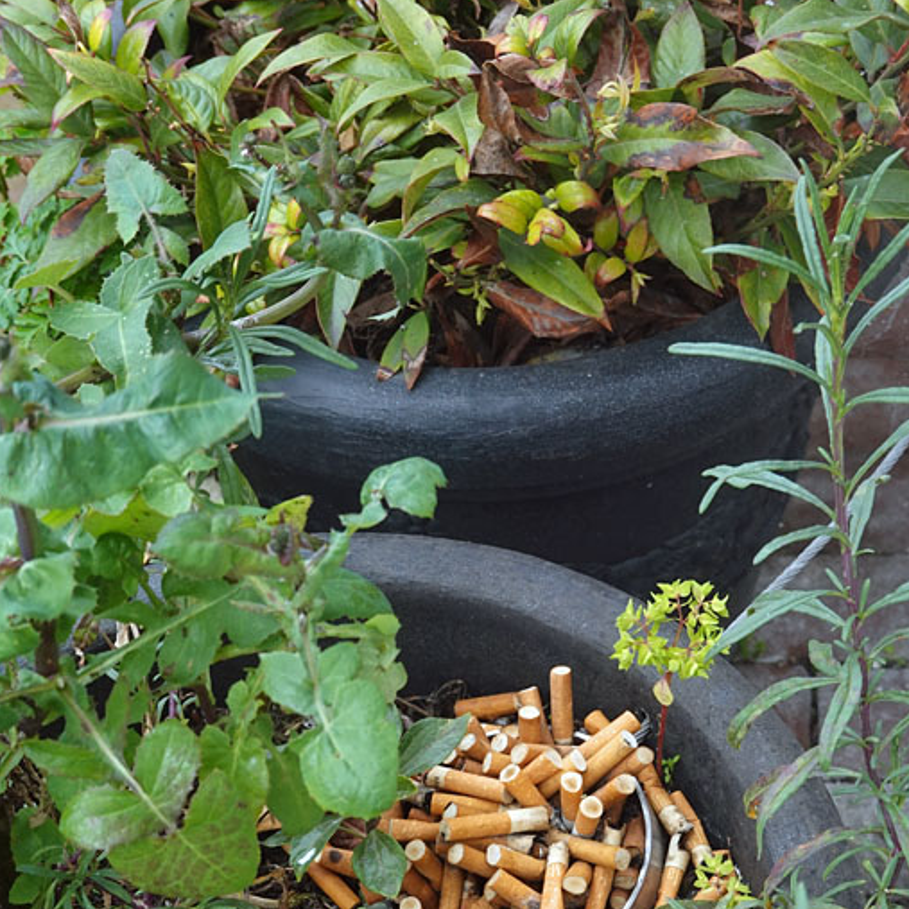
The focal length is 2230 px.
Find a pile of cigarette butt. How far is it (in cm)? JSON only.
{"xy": [519, 866], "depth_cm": 70.6}
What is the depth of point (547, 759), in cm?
72.6
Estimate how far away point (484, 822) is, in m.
0.714
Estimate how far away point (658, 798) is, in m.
0.715
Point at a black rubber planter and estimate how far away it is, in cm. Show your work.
Position in the image: (554, 454)
Opposite edges: (242, 443), (796, 454)
Size in pixels = √((796 - 242)² + (454 - 443)²) = 554 px
Actual size ≈ 19.8 cm
Depth = focal length × actual size / size in pixels = 2230 × 19.8 / 554 = 79.7 cm
